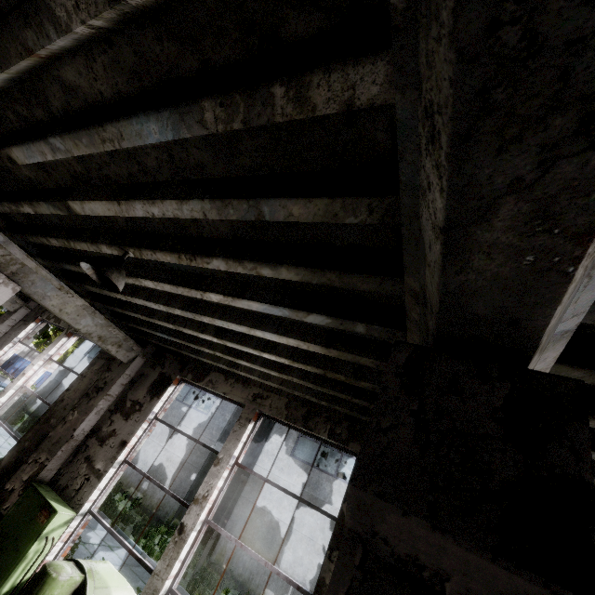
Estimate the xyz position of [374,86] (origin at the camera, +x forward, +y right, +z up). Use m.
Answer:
(1.04, 0.27, 0.74)

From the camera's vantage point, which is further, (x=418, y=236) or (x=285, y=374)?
(x=285, y=374)

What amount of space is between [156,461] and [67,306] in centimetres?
1400

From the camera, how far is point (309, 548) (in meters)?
11.4

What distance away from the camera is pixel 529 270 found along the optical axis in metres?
0.69

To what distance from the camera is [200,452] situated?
15.2 m

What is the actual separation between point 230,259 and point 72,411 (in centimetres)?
562

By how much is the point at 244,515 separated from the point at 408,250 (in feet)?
50.0

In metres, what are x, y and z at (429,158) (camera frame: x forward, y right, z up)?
(0.76, 0.34, 0.35)

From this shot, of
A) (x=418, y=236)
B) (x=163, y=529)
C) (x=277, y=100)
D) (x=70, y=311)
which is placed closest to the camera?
(x=418, y=236)

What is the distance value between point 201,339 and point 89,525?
9827 millimetres

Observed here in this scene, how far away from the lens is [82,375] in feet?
21.8

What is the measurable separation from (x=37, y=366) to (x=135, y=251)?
693cm

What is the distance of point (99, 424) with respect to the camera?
5605mm

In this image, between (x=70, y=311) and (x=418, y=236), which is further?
(x=70, y=311)

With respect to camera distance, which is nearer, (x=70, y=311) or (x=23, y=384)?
(x=70, y=311)

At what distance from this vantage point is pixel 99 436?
542 cm

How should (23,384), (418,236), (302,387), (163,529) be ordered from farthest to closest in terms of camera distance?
(163,529)
(23,384)
(302,387)
(418,236)

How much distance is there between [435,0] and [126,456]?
21.2 ft

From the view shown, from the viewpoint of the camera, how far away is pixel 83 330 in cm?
530

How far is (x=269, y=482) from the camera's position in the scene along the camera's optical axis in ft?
13.8

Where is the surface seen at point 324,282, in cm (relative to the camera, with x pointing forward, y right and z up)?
(202, 19, 10)

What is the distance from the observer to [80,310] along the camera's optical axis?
202 inches
